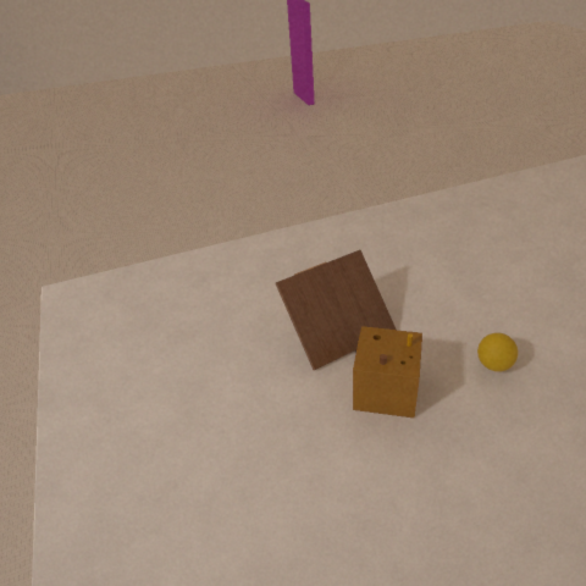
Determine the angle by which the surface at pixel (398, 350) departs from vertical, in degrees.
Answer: About 90°.
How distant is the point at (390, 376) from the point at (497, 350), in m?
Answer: About 0.16 meters.
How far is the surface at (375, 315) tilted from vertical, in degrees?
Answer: About 46°.
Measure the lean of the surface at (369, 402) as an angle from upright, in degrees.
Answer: About 0°.
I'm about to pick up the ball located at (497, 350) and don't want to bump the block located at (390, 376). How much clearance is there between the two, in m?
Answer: About 0.08 meters.
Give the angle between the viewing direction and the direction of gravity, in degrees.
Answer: About 51°.
